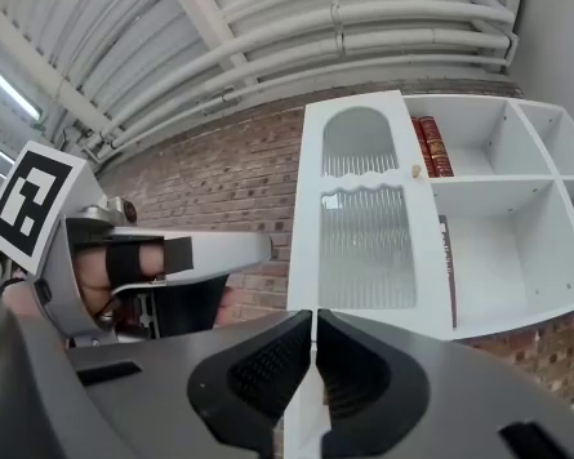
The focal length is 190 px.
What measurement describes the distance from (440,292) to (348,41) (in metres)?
1.16

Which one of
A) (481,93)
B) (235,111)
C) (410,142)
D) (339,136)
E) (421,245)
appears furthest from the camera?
(235,111)

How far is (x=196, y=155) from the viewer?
126.8 cm

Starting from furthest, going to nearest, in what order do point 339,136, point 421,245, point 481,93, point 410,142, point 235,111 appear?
point 235,111
point 481,93
point 339,136
point 410,142
point 421,245

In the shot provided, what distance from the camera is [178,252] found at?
4.23 inches

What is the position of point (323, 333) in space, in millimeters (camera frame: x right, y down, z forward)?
(18, 57, 99)

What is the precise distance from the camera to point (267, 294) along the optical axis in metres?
0.73

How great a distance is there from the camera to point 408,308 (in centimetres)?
28.8

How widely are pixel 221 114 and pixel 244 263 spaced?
1620 mm

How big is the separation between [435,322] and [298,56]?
126.5 cm

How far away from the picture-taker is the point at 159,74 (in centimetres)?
130.4

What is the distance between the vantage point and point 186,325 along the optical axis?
0.14 meters

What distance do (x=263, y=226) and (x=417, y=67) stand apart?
4.188 feet

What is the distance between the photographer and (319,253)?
388 millimetres

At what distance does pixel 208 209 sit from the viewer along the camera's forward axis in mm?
1018

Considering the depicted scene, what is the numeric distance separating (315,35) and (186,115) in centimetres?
106.1

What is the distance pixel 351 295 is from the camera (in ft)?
1.14

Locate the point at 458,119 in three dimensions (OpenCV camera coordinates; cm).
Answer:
(56.5, -37.2, 44.1)

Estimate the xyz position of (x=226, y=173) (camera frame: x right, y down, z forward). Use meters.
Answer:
(-0.345, -0.310, 1.066)

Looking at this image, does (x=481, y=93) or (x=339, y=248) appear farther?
(x=481, y=93)

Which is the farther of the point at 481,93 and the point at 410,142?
the point at 481,93

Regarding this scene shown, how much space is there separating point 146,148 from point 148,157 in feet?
0.85

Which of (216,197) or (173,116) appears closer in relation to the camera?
(216,197)
